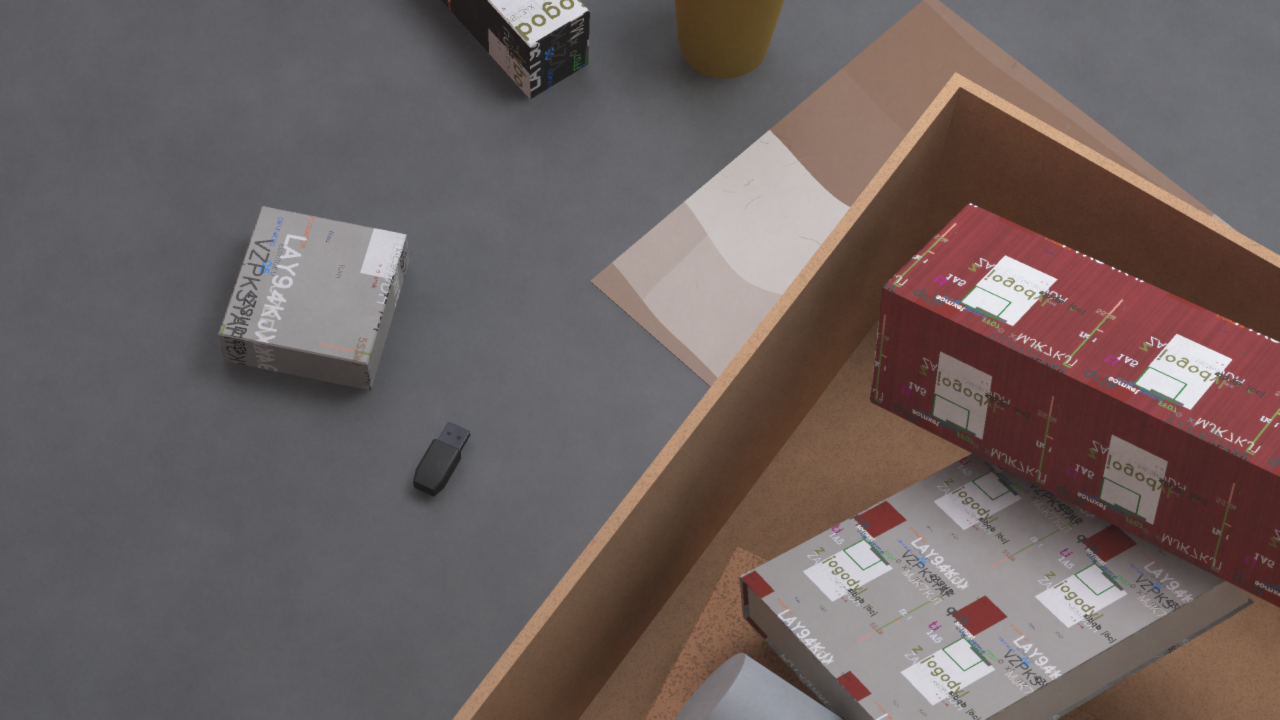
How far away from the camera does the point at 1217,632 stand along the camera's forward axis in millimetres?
1103

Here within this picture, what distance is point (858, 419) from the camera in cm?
115.0

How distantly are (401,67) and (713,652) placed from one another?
1.303 ft

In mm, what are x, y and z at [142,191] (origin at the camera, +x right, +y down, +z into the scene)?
(-253, -86, 1202)

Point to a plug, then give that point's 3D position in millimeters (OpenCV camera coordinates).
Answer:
(440, 460), at (-95, 48, 1124)

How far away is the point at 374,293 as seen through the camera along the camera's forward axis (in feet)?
3.761

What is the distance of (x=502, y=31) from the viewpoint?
121.7 cm

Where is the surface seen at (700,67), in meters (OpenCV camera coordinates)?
(0.032, -0.155, 1.246)

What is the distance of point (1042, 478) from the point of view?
98.8 centimetres

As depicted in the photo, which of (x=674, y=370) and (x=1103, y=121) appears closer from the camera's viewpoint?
(x=674, y=370)

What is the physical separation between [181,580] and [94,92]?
0.284 meters

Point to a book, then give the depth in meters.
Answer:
[976, 603], 0.959 meters

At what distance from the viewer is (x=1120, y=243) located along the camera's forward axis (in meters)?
1.059

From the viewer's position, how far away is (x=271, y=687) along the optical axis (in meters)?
1.076

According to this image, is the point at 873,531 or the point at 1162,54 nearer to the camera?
the point at 873,531

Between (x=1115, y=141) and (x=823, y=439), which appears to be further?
(x=1115, y=141)

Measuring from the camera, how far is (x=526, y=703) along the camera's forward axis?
96.1 cm

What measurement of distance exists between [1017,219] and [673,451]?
0.238 m

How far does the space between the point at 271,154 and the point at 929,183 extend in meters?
0.345
